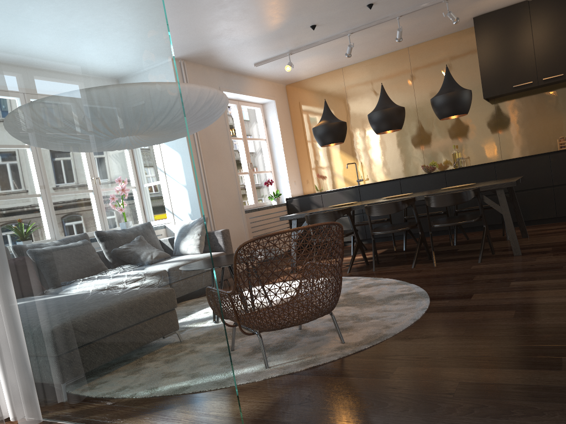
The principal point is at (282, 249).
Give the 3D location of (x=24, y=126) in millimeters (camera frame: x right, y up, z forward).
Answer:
(-1111, 528, 2102)

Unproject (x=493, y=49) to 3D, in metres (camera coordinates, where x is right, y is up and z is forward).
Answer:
(2.72, 2.58, 6.33)

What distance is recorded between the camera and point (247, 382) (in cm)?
243

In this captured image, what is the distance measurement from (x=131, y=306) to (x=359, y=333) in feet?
4.74

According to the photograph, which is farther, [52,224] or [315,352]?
[315,352]

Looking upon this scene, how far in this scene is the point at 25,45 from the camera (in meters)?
2.01

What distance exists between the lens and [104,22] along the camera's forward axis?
1777mm

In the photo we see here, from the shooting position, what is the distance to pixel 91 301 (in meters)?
2.08

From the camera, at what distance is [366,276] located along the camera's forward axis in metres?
4.72

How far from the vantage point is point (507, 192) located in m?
6.35

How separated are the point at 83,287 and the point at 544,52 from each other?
6.27m

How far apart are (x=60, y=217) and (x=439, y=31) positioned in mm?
6303

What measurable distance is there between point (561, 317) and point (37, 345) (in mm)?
2673

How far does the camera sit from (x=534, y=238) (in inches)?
206

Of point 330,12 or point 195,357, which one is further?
point 330,12

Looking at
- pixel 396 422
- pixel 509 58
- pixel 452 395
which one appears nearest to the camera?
pixel 396 422

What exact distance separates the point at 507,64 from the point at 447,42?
3.54 ft

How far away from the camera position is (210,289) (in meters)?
1.75

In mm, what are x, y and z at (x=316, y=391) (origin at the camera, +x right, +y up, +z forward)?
(149, -640, 2184)

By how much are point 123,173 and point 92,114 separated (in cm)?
27

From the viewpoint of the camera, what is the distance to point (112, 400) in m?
2.13

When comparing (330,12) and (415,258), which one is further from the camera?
(330,12)

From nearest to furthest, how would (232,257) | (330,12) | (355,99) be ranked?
(232,257)
(330,12)
(355,99)
